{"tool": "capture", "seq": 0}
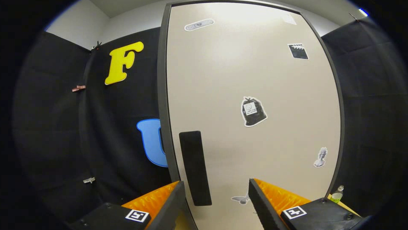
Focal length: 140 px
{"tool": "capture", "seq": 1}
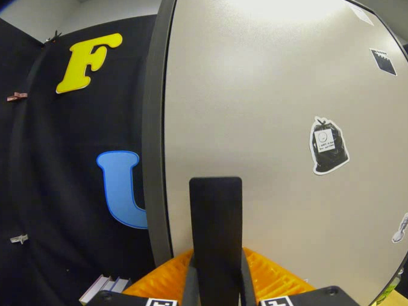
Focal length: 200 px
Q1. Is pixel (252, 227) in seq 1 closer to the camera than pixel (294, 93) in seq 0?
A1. yep

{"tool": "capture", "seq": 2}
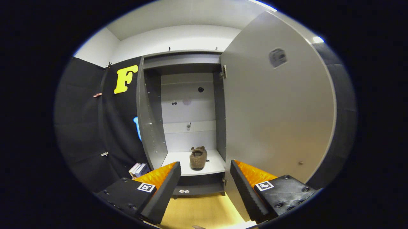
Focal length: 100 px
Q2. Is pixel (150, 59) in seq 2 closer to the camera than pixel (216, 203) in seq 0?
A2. nope

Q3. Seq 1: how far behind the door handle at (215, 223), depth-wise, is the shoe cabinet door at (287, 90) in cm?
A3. 3.7 cm

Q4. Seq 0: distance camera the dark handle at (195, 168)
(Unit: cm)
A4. 21.1 cm

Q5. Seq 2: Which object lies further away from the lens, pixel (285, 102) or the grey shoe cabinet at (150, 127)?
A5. the grey shoe cabinet at (150, 127)

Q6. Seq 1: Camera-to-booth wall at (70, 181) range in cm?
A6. 59.5 cm

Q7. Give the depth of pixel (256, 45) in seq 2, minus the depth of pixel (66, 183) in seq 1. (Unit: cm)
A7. -41.5 cm

